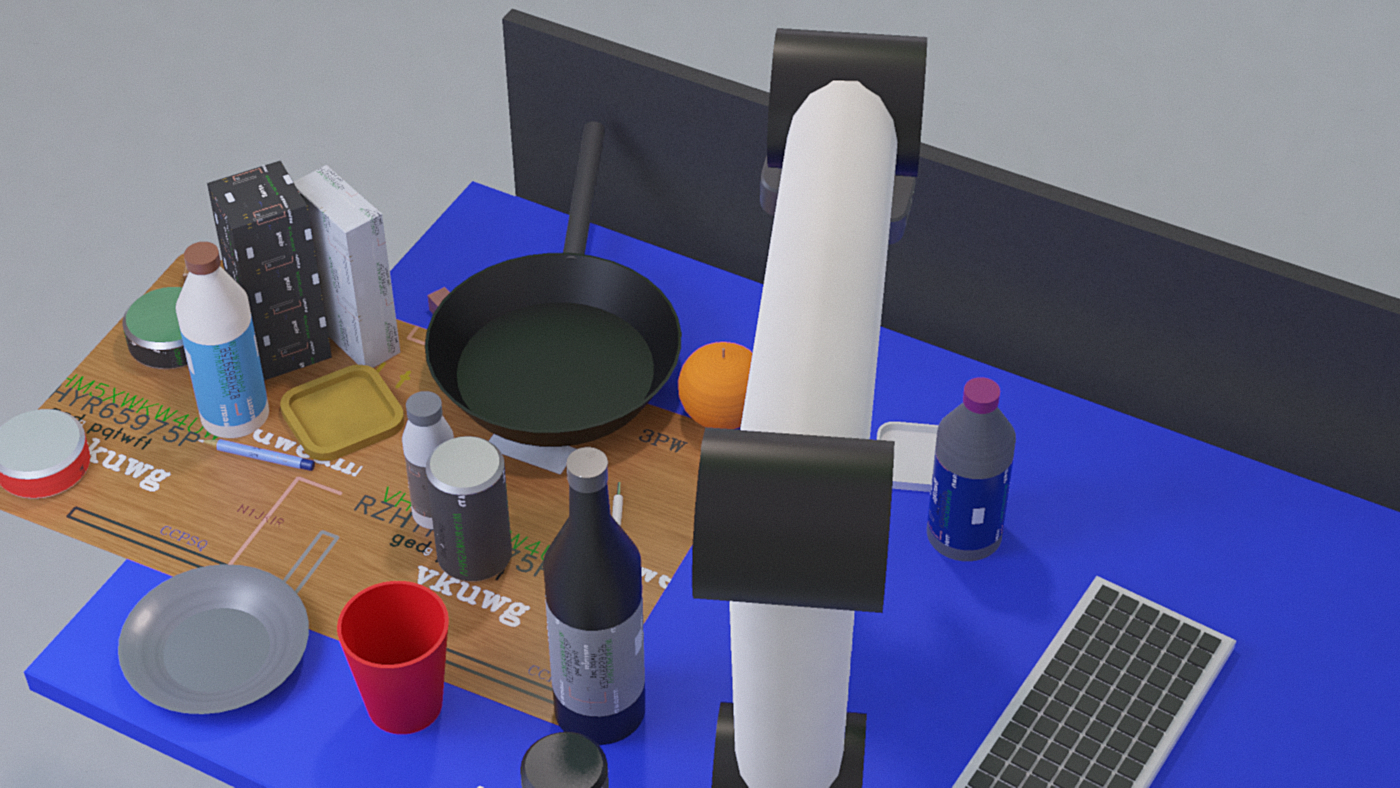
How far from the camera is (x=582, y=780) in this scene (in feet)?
5.636

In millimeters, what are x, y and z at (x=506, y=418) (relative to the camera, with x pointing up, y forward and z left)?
(-23, 2139, 179)

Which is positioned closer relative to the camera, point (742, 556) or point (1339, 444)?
point (742, 556)

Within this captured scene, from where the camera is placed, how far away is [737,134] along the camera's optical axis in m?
2.289

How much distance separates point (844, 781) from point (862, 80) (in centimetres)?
49.0

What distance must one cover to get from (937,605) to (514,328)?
51.1cm

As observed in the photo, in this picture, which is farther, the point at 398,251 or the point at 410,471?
the point at 398,251

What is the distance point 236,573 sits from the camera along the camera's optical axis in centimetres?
199.1

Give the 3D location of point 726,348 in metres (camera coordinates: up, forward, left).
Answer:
(0.041, 2.103, -0.024)

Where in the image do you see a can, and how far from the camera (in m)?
(469, 508), 1.934 m

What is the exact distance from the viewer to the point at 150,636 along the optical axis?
1.953 metres

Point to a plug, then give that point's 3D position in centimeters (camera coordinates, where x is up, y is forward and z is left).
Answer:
[618,504], at (-9.9, 205.9, 7.3)

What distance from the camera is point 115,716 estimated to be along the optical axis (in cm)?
191.3

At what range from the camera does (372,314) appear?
84.48 inches

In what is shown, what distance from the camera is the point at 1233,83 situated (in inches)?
147.66

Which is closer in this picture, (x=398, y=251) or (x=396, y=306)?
(x=396, y=306)

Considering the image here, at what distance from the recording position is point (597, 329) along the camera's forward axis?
222.1 centimetres

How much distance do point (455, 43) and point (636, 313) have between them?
1.718 m

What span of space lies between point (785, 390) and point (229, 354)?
85.8cm
